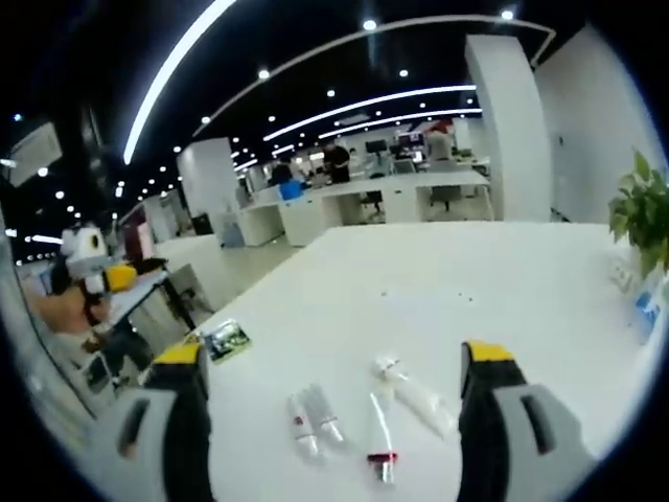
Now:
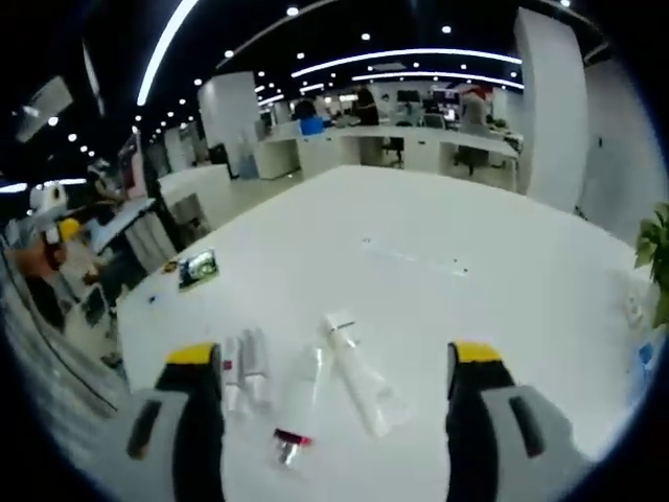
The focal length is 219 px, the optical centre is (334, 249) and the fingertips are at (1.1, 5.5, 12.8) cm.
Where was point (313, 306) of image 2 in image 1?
[357, 356]
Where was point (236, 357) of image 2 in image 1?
[304, 412]
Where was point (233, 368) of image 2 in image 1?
[305, 423]
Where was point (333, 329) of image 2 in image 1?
[384, 370]
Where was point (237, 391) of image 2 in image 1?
[315, 439]
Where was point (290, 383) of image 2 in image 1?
[369, 417]
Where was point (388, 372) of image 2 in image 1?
[439, 389]
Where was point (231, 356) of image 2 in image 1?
[298, 412]
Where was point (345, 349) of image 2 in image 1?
[399, 382]
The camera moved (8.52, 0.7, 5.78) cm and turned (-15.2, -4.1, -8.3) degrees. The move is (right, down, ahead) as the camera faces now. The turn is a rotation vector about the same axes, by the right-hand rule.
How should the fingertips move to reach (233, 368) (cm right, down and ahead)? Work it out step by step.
In image 1: (305, 423)
Lens distortion: too large to triangulate
Depth by eye ~ 23.8 cm
Right of the camera ~ -13.5 cm
Down from the camera ~ 15.9 cm
From the fingertips = (right, down, depth) - fingertips = (-13.5, 15.9, 23.8) - (1.1, 5.5, 12.8) = (-14.6, 10.4, 11.0) cm
Between the fingers? no
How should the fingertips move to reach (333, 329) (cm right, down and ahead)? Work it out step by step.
In image 1: (384, 370)
Lens distortion: too large to triangulate
Depth by eye ~ 28.4 cm
Right of the camera ~ -0.1 cm
Down from the camera ~ 11.0 cm
From the fingertips = (right, down, depth) - fingertips = (-0.1, 11.0, 28.4) - (1.1, 5.5, 12.8) = (-1.2, 5.5, 15.6) cm
Between the fingers? no
